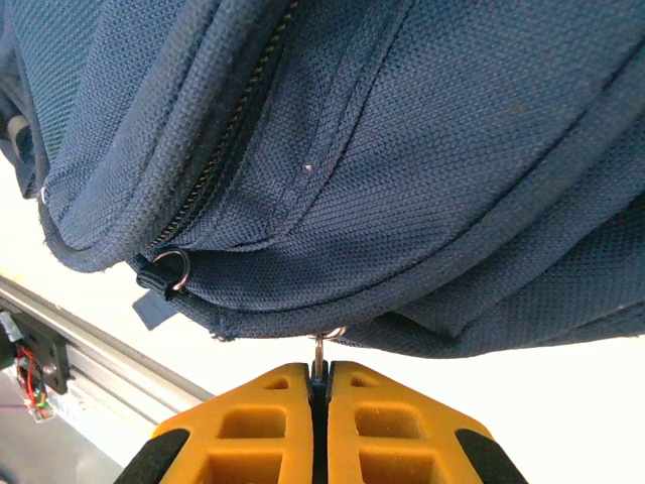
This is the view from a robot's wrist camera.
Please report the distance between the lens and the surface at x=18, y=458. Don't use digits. fifty-eight centimetres
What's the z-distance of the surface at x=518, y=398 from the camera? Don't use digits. seventeen centimetres
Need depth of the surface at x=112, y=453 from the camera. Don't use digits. forty centimetres
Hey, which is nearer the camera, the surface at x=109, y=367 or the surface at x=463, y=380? the surface at x=463, y=380
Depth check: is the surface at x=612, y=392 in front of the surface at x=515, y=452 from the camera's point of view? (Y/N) Y
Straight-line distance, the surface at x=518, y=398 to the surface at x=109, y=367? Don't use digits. thirty-three centimetres
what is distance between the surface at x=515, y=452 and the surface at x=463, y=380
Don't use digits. four centimetres
